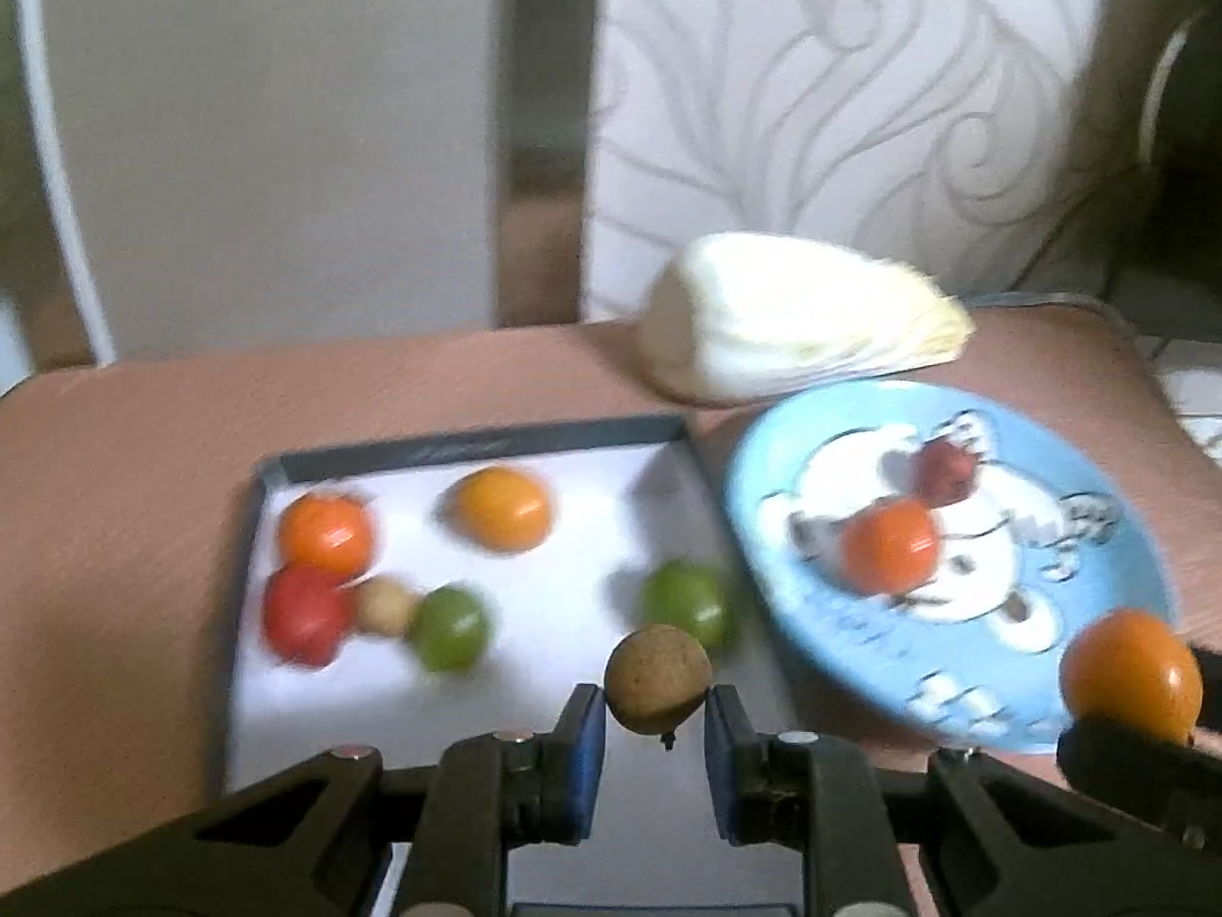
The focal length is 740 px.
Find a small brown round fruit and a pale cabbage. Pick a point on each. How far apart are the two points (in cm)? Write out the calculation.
Small brown round fruit: at (657, 680), depth ≈ 14.5 cm
Pale cabbage: at (795, 334), depth ≈ 32.2 cm
Gap in the image plane ≈ 13.5 cm
Depth gap = 32.2 − 14.5 = 17.7 cm
Distance = √(gap in the image plane² + depth gap²) = √(13.5² + 17.7²) = 22.3 cm
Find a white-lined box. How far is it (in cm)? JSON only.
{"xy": [550, 661], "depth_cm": 24.5}
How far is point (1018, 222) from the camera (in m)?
0.539
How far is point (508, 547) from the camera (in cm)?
26.6
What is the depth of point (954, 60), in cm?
42.5
